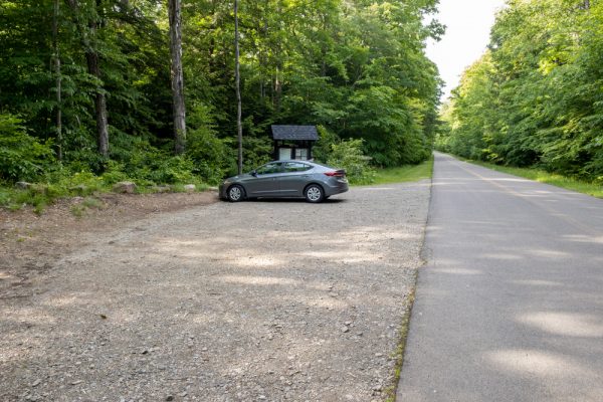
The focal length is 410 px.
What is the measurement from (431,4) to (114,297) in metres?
40.0

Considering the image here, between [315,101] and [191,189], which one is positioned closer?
[191,189]

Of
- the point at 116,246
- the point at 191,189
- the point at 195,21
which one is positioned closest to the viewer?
the point at 116,246

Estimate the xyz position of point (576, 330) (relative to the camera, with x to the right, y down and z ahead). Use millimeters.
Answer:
(2545, 1196, 3787)

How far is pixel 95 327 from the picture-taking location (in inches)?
155

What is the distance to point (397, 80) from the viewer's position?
3262 cm

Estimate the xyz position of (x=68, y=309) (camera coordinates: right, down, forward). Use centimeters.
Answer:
(-251, 117, 442)

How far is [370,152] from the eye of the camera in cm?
3259

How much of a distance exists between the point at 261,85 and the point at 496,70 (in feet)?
92.6

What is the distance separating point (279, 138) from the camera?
79.1 ft

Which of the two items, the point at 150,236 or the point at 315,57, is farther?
the point at 315,57

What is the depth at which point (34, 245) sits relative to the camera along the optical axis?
7.11 metres

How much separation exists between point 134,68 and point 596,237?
21.6 m

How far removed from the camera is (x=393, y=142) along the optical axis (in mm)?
34344

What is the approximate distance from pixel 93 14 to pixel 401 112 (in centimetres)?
2230

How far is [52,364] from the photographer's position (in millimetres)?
3250

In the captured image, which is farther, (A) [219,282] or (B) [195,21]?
(B) [195,21]

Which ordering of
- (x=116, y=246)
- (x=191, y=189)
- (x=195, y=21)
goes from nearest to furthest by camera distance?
(x=116, y=246) < (x=191, y=189) < (x=195, y=21)

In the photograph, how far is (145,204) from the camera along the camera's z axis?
489 inches

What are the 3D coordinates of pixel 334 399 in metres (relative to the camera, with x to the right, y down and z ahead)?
(0.22, 1.34, 2.76)

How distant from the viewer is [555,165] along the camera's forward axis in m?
26.1

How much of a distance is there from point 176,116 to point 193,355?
56.1ft

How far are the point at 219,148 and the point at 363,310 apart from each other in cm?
1778
